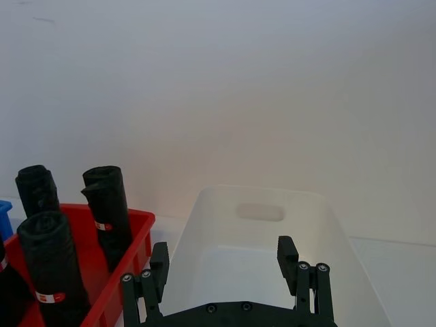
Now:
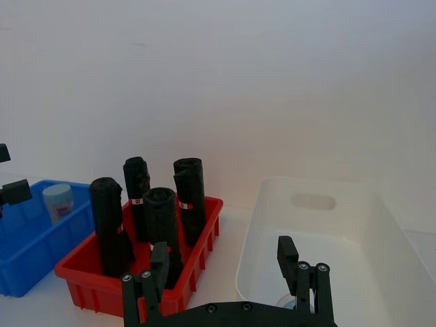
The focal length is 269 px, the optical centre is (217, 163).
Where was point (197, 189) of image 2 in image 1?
[115, 204]
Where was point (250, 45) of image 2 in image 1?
[183, 26]
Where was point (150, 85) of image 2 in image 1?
[65, 73]
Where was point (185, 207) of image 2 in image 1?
[102, 228]
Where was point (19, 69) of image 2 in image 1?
out of view
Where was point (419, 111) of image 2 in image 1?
[371, 109]
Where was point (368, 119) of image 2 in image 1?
[319, 118]
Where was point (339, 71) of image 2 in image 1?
[286, 62]
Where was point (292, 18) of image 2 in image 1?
out of view
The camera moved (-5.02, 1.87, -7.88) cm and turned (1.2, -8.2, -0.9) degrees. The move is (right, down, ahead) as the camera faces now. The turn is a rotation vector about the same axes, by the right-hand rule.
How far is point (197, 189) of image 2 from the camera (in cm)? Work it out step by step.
In image 1: (115, 204)
Lens distortion: small
Corrected for the turn = (115, 204) rotated by (-1.2, 8.2, 0.9) degrees = (156, 207)
Parallax in x = 156 − 197 = -41 px
Pixels from centre = 156 − 217 = -61 px
Depth = (focal length × move right − pixels from centre × move ahead) / parallax = (269 × (-5.02) − (-61) × (-7.88)) / (-41) = (-1350.38 − 480.68) / (-41) = -1831.06 / (-41) = 44.7 cm
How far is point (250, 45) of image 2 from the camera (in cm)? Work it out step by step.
In image 1: (183, 26)
Lens distortion: small
Corrected for the turn = (183, 26) rotated by (-1.2, 8.2, 0.9) degrees = (224, 34)
Parallax in x = 224 − 250 = -26 px
Pixels from centre = 224 − 217 = 7 px
Depth = (focal length × move right − pixels from centre × move ahead) / parallax = (269 × (-5.02) − 7 × (-7.88)) / (-26) = (-1350.38 − (-55.16)) / (-26) = -1295.22 / (-26) = 49.8 cm
